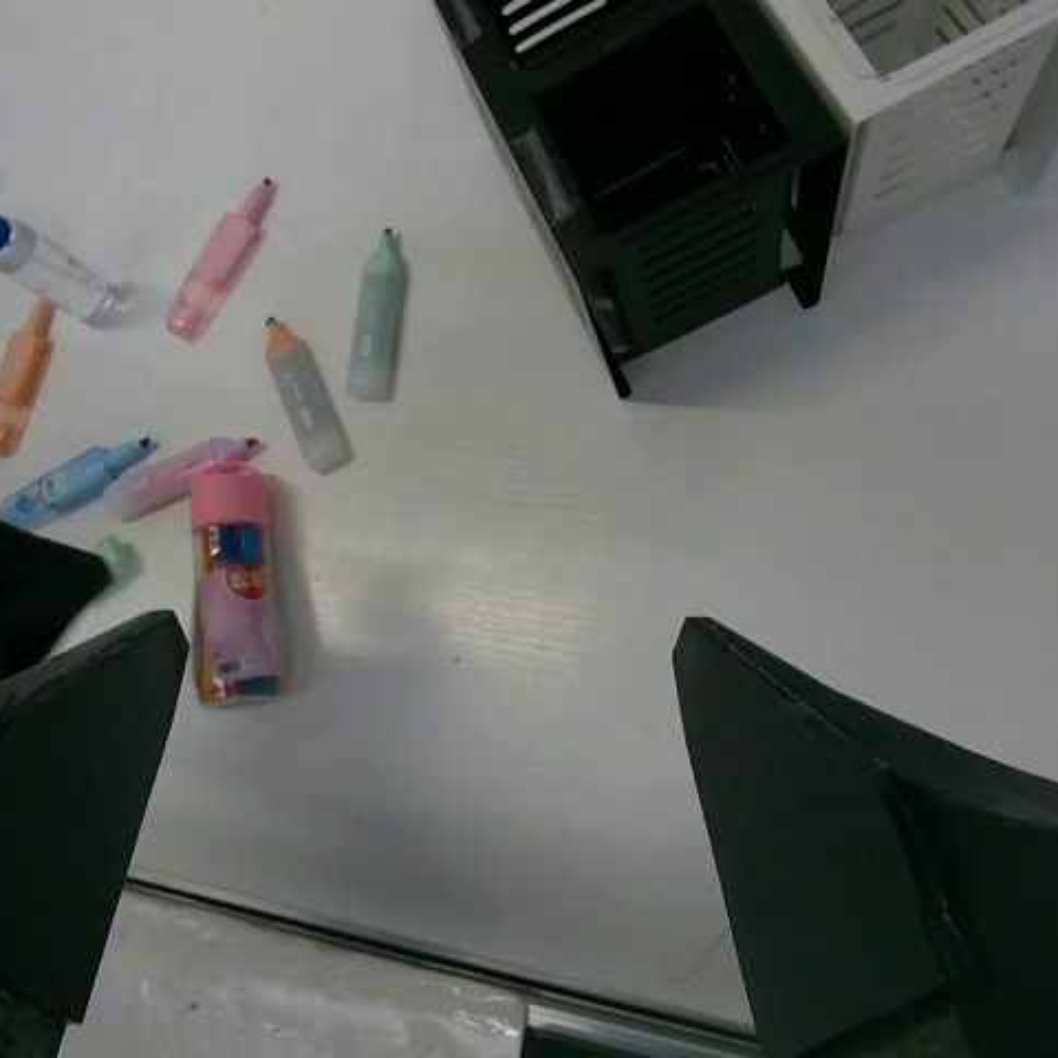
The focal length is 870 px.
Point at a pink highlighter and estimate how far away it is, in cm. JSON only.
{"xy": [214, 274], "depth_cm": 52.9}
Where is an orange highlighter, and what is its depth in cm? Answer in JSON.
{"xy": [29, 347], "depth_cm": 55.9}
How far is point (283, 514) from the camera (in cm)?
48.9
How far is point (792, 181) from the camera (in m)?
0.34
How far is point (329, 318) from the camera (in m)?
0.51
